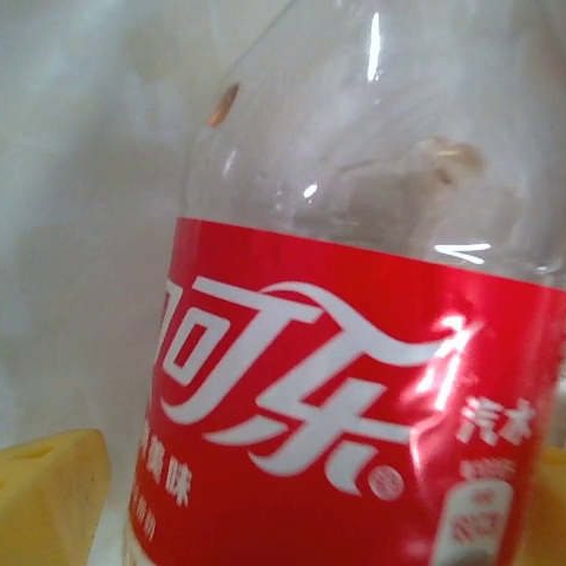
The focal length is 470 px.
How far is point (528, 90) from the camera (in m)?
0.105
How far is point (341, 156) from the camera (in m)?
0.108
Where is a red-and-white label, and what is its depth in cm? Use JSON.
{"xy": [349, 407], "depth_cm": 5.0}
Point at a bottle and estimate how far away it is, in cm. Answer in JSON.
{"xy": [399, 159], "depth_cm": 10.8}
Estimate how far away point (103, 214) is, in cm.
10.9
